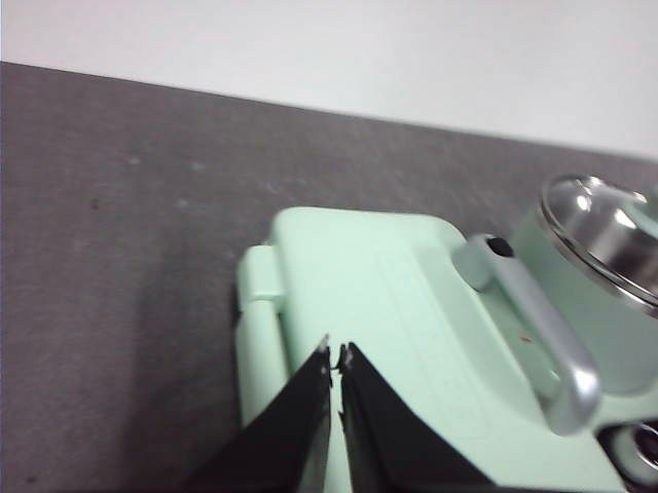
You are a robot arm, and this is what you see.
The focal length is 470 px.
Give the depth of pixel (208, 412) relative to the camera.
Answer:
About 0.312 m.
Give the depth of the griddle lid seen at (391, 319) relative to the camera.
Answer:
About 0.296 m.
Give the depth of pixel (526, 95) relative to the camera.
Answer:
About 0.810 m.
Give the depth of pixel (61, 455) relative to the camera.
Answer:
About 0.269 m.
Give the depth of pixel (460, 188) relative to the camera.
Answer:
About 0.644 m.
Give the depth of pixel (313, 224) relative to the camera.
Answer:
About 0.350 m.
